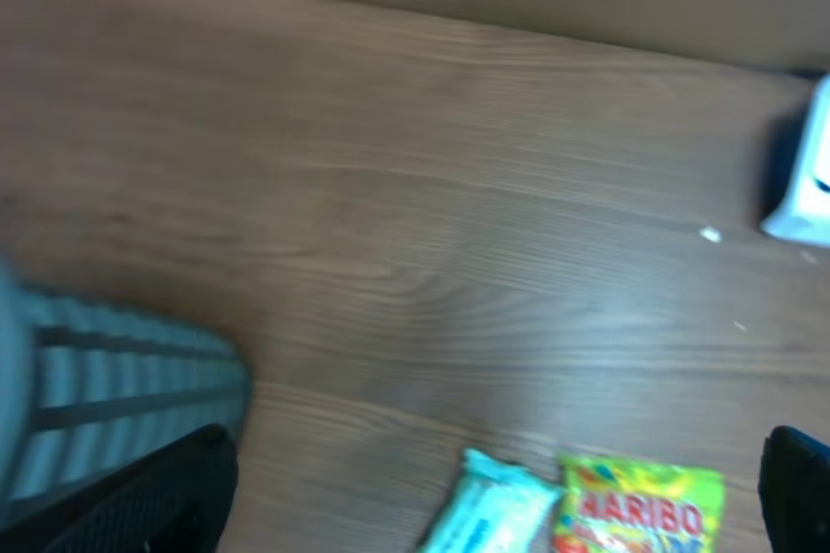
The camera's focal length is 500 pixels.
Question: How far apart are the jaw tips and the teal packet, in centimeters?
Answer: 33.3

